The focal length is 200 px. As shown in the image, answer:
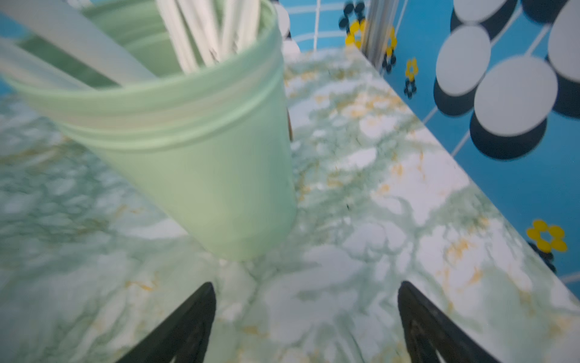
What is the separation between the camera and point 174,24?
112mm

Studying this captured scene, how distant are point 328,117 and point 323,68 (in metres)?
0.14

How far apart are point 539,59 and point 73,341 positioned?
462mm

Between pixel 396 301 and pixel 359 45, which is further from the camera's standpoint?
pixel 359 45

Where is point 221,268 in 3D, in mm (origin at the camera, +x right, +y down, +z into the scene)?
(-70, 74, 177)

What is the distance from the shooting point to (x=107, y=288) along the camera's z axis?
167 mm

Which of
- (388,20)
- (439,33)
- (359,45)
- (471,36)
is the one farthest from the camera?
(359,45)

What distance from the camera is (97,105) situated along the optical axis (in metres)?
0.07

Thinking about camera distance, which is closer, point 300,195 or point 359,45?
point 300,195

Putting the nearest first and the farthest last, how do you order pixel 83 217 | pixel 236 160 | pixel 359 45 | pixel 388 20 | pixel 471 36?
1. pixel 236 160
2. pixel 83 217
3. pixel 471 36
4. pixel 388 20
5. pixel 359 45

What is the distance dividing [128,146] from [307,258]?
0.15 m

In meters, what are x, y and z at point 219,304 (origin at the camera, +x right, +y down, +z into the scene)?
(-0.065, 0.095, 0.162)

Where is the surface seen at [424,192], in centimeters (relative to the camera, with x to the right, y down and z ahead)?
(13.6, 1.5, 22.4)

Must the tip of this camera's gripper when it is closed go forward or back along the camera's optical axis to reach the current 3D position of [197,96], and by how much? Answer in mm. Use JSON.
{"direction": "back", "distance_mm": 26}

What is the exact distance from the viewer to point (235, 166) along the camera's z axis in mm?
100

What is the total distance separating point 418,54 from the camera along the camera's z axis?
1.113ft

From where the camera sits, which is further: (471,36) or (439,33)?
(439,33)

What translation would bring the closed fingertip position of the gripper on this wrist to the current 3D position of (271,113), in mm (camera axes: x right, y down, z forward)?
(-15, -79, 1)

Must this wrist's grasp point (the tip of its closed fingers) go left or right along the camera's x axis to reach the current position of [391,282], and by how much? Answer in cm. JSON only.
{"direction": "right", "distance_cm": 7.6}

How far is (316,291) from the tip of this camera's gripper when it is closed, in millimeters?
82

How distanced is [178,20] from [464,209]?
282 mm

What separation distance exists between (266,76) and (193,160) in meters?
0.04

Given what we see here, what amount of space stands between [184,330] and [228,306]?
0.10m

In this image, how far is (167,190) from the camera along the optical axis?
100mm

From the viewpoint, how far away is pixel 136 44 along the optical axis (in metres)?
0.12

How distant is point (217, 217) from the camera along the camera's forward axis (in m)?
0.12

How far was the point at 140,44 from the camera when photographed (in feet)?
0.39
